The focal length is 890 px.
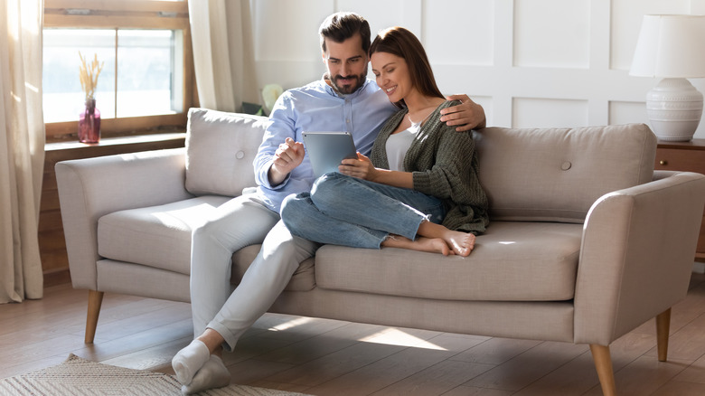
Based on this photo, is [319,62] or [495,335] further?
[319,62]

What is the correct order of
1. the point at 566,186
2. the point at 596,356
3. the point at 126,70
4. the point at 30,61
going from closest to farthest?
the point at 596,356 < the point at 566,186 < the point at 30,61 < the point at 126,70

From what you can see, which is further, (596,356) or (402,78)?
(402,78)

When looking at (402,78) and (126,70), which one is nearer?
(402,78)

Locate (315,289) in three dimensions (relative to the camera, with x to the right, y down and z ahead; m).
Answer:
(-0.11, 0.27, 2.66)

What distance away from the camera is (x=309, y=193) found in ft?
9.02

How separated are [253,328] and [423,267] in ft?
3.34

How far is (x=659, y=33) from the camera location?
3.57 metres

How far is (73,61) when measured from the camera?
4207 millimetres

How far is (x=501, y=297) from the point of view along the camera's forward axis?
2395 millimetres

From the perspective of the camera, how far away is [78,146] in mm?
3967

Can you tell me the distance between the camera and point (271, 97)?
15.6 feet

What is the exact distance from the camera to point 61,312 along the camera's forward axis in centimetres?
350

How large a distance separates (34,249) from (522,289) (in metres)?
2.24

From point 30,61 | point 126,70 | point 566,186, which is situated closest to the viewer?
point 566,186

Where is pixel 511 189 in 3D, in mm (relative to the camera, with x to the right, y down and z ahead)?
(502, -27, 2832)

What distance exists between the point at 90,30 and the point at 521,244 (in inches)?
106

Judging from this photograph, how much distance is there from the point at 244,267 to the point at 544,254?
93 cm

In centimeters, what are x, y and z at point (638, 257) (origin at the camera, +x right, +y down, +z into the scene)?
(75, 16, 234)

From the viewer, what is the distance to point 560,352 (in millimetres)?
2924

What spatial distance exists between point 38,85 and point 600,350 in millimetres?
2556

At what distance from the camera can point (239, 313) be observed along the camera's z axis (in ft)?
8.39

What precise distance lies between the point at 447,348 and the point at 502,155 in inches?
26.3
